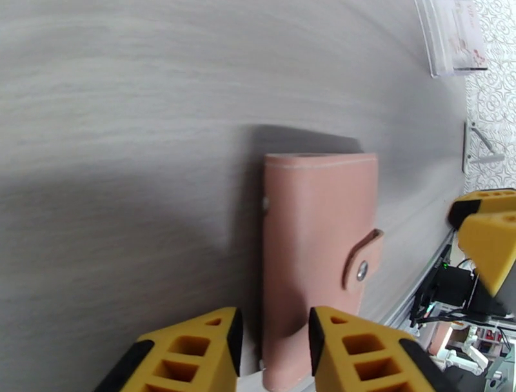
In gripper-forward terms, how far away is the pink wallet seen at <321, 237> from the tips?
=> 1.8 cm in the pointing direction.
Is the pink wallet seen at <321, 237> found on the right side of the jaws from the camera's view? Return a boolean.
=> true
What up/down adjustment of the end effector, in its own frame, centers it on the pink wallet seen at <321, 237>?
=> Move the gripper 2.6 cm up.
